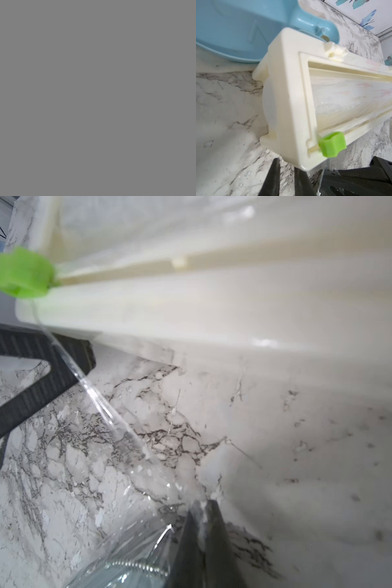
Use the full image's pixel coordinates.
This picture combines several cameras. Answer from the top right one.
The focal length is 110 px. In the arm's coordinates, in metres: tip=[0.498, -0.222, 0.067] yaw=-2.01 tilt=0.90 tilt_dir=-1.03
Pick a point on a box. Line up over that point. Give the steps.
Box: at (289, 94)
Spot straight below the gripper: (262, 153)
Error right in the image: about -0.018 m (as if seen from straight overhead; perspective puts the point's pixel right of the landing spot)
Error up in the image: about 0.046 m
Image right, in the arm's axes = (cos(yaw), sin(yaw)) = (cos(-2.01), sin(-2.01)) = (-0.425, -0.905)
Image up, in the arm's axes = (-sin(yaw), cos(yaw)) = (0.905, -0.425)
Move = error right * image right + error up * image up = -0.018 * (-0.425, -0.905) + 0.046 * (0.905, -0.425) = (0.049, -0.003) m
Goal = tip + move = (0.498, -0.222) + (0.049, -0.003) = (0.547, -0.225) m
Distance to move = sqrt(0.049^2 + (-0.003)^2) = 0.049 m
Already lined up (within 0.02 m)? 0.049 >= 0.02, so no
